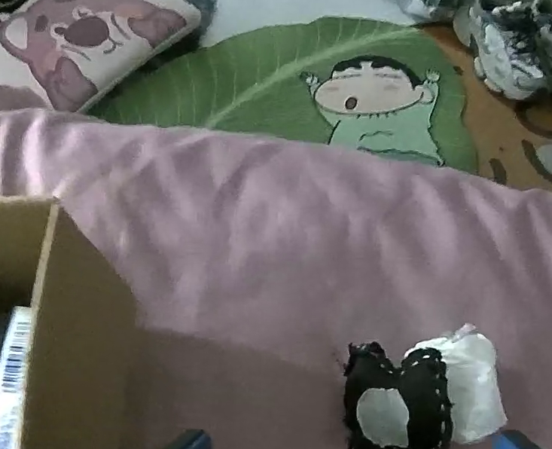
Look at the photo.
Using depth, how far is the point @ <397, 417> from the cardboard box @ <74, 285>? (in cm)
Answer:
12.4 centimetres
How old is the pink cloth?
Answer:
The photo can't show how old the cloth is.
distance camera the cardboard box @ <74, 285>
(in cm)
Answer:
17.2 centimetres
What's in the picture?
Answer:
A pinkish cloth with a cardboard box on the left and a small black and white stitched item at the lower right, with a green leaf-shaped item showing a cartoon child and a patterned cushion behind.
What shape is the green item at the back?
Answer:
Like a big leaf
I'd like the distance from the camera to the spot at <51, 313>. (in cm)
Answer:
15.5 centimetres
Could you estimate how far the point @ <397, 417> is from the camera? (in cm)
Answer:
19.6 centimetres
